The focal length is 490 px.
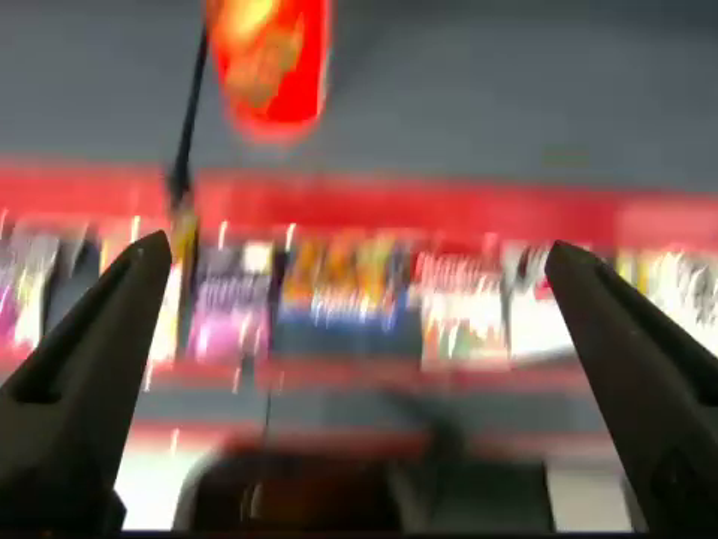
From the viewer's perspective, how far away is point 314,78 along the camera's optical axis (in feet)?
0.853

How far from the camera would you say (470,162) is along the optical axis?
30.9cm

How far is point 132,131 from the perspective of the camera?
0.295 metres

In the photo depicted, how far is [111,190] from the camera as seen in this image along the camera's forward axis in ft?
0.919

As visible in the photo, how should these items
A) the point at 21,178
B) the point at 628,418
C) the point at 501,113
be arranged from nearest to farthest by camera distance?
the point at 628,418 → the point at 21,178 → the point at 501,113

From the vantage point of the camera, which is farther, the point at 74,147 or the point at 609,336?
the point at 74,147

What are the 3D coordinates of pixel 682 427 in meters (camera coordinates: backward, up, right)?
(-0.083, -0.026, 0.052)

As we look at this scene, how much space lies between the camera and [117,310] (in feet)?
0.304

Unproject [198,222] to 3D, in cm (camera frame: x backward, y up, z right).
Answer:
(-29.0, 2.8, -9.7)

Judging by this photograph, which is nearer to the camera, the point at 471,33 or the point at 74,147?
the point at 74,147

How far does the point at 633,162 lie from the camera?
323 millimetres

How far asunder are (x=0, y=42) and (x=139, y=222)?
0.550 feet

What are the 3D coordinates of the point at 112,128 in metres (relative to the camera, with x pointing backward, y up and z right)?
(-0.295, 0.088, -0.153)

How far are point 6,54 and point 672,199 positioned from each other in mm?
437

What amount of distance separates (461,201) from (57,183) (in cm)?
23.9

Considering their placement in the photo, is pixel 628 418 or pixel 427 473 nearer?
pixel 628 418

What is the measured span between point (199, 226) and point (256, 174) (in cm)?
4.7

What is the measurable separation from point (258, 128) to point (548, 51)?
0.715ft

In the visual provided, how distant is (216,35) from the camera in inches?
9.29

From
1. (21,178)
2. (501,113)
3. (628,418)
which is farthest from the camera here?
(501,113)

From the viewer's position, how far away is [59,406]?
0.073 m

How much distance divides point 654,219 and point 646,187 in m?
0.020

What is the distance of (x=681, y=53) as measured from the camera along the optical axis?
375 millimetres
